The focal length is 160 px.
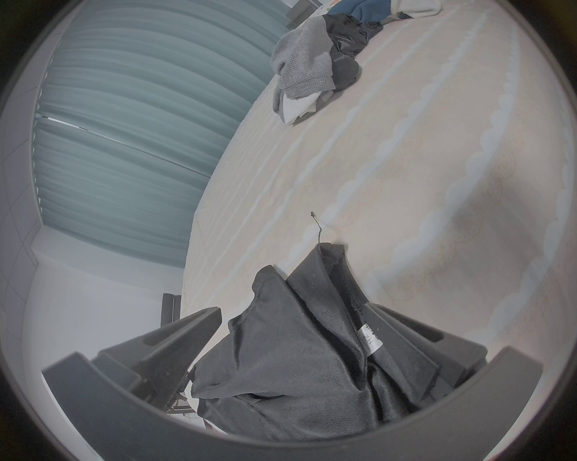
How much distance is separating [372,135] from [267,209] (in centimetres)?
18.3

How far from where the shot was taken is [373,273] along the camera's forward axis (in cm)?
10.8

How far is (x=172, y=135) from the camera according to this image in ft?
3.345

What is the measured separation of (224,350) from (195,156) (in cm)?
153.1

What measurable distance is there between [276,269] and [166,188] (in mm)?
1739

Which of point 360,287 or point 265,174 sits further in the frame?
point 265,174

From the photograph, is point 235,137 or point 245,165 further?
point 235,137

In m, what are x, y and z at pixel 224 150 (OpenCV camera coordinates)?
(-0.589, -0.736, 1.273)

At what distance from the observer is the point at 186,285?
761mm

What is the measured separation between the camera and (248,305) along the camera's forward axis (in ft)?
0.722

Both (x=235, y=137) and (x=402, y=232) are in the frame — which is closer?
(x=402, y=232)

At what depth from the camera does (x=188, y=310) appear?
0.574 meters

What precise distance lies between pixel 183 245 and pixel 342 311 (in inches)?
92.25

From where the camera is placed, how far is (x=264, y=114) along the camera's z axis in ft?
1.626

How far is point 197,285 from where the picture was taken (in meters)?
0.514

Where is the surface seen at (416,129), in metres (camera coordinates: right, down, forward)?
(0.117, -0.091, 0.100)

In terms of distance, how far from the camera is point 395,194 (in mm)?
109

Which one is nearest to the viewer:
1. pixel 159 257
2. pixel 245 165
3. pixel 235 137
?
pixel 245 165

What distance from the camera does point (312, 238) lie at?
0.164 meters

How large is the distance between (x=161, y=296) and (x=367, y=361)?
2.615 metres

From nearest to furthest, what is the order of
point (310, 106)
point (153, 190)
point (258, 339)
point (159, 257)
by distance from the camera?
point (258, 339) → point (310, 106) → point (153, 190) → point (159, 257)

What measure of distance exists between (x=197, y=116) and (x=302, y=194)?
1.438m

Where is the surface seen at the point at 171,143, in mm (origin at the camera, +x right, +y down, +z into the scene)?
(-1032, -771, 1066)
